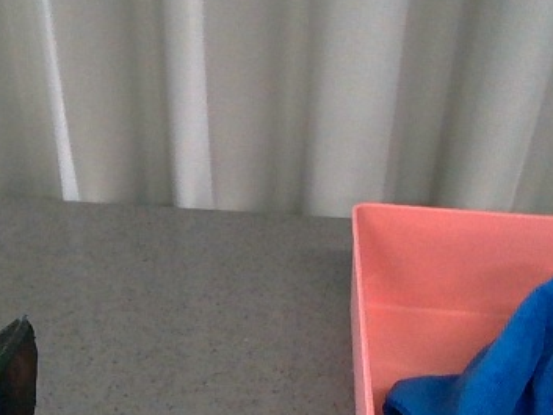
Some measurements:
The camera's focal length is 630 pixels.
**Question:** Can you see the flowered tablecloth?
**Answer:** no

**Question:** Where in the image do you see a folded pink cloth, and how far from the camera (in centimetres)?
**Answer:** folded pink cloth not found

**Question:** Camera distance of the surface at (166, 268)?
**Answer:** 63 centimetres

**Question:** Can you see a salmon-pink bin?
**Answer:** yes

